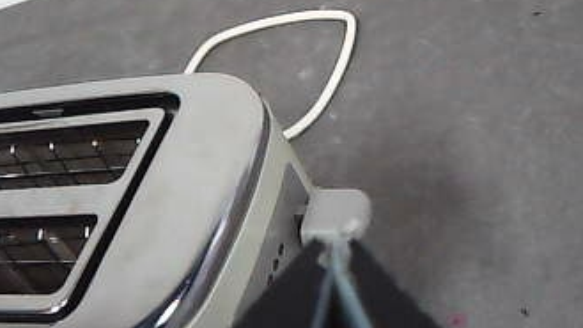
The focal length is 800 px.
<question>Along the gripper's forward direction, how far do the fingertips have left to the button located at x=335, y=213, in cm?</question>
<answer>Around 18.5 cm</answer>
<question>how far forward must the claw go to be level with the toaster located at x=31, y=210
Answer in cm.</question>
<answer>Around 17.3 cm</answer>
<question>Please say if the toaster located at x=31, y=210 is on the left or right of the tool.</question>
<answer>Left</answer>
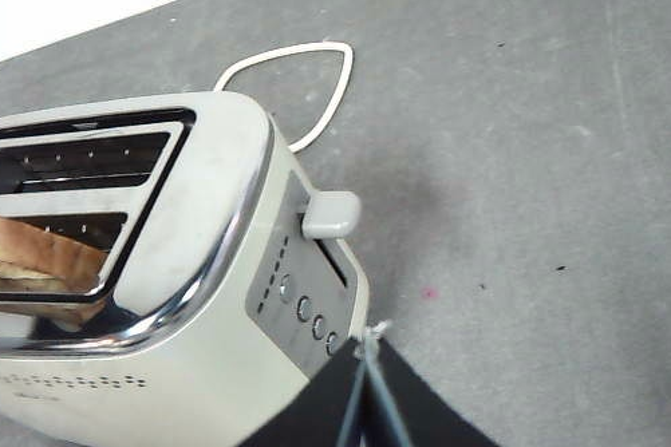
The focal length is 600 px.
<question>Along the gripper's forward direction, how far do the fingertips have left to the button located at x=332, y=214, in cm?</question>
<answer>Around 17.7 cm</answer>
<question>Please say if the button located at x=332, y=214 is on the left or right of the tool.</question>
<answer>Left</answer>
